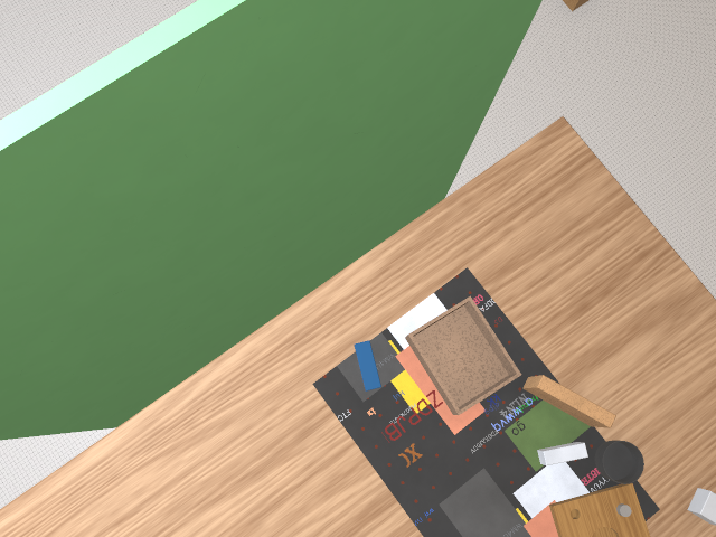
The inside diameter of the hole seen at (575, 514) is 13 millimeters.
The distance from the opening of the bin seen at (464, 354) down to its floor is 42 millimeters.
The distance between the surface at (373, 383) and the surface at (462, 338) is 144 millimeters.
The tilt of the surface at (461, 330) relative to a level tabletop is 0 deg.
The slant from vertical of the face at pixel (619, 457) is 90 deg.
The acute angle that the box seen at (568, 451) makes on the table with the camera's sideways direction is 11 deg.
